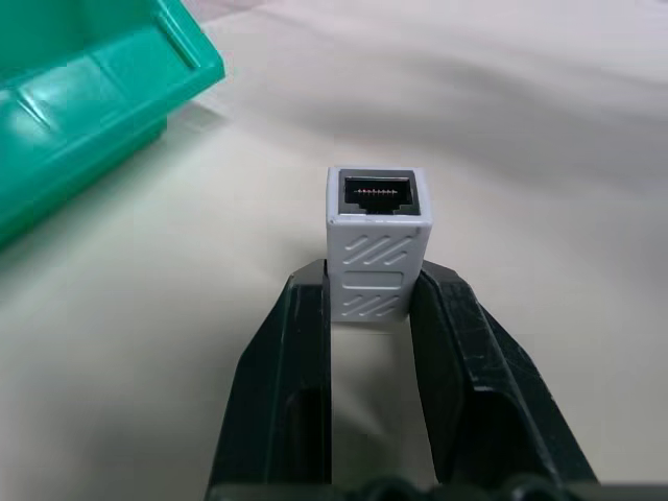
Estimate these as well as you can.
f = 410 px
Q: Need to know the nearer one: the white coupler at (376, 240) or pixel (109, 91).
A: Measured from the camera, the closer of the white coupler at (376, 240) and pixel (109, 91) is the white coupler at (376, 240).
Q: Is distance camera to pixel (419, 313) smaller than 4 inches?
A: yes
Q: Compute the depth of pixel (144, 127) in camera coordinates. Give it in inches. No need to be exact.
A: The camera sees pixel (144, 127) at a depth of 5 inches.
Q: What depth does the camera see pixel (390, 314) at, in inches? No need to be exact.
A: Relative to the camera, pixel (390, 314) sits at a depth of 4 inches.
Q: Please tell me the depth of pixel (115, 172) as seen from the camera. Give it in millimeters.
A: Relative to the camera, pixel (115, 172) sits at a depth of 156 millimeters.
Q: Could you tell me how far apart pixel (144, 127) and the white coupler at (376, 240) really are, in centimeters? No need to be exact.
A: Pixel (144, 127) and the white coupler at (376, 240) are 9 centimeters apart.
